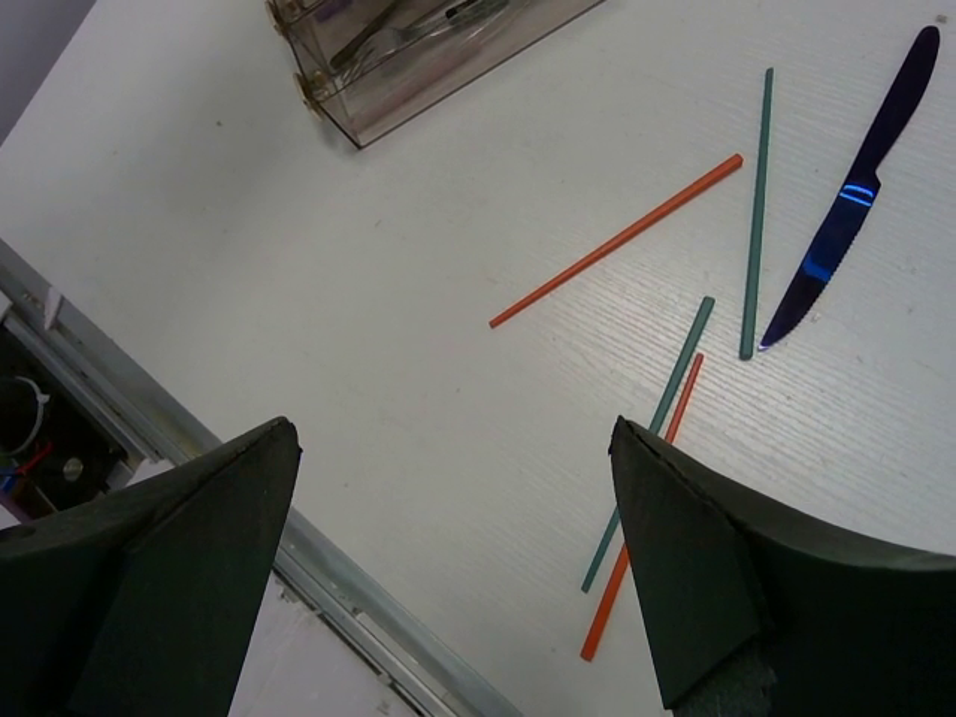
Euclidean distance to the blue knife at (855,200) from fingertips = 0.313 m
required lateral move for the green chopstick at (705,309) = right
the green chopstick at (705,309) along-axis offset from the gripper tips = 0.166 m
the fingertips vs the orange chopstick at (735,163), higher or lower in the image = lower
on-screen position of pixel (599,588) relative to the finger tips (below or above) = below
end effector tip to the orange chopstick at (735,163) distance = 0.305 m
